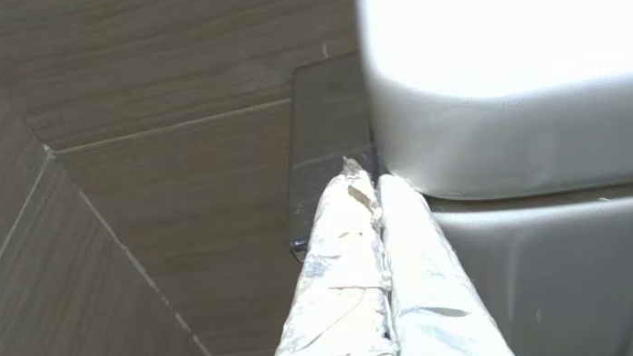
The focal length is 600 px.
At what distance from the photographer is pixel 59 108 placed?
516 millimetres

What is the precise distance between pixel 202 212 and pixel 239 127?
0.11 metres

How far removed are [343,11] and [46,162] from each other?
293mm

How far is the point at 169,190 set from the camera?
1.907ft

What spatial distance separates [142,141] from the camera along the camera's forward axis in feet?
1.79

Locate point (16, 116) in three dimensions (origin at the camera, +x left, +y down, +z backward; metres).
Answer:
(0.252, -0.052, -0.500)

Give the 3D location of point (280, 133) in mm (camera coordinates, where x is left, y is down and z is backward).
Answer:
(32, -40, -548)

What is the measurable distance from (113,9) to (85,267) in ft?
0.77

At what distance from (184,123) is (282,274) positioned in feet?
0.72

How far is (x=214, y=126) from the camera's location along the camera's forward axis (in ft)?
1.77

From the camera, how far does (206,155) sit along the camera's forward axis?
1.834ft

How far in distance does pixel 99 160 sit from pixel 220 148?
4.54 inches

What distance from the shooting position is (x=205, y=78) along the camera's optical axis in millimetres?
512

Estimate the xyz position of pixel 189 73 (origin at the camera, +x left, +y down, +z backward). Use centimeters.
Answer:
(10.7, -8.8, -50.7)

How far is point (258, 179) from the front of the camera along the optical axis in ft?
1.90

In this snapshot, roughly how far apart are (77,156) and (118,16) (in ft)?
0.49

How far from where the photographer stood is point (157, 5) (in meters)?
0.47

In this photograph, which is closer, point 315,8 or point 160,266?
point 315,8

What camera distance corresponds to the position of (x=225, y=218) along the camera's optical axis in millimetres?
604
